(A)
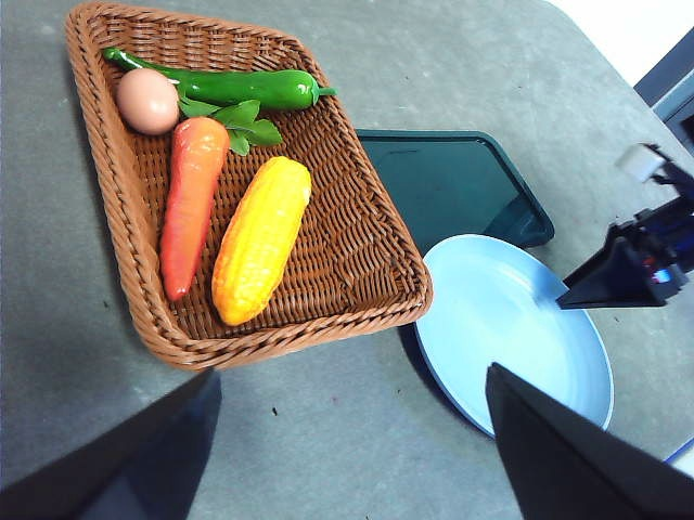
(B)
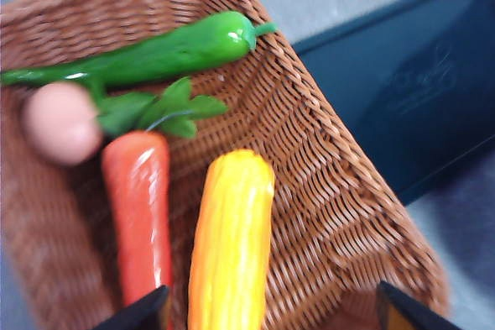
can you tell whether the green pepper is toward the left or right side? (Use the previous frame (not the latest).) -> left
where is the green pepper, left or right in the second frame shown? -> left
